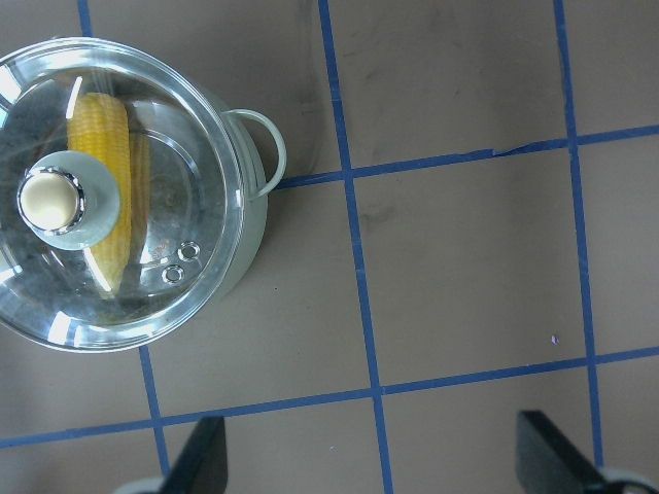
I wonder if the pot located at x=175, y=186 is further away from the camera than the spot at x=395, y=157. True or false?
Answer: False
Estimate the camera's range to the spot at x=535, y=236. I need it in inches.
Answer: About 19.9 in
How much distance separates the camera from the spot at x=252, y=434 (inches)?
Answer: About 20.7 in
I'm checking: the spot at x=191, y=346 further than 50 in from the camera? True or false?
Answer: False
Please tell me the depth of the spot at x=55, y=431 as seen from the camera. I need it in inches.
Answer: About 20.6 in
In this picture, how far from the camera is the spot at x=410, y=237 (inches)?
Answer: About 19.8 in
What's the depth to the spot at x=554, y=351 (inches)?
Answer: About 20.4 in
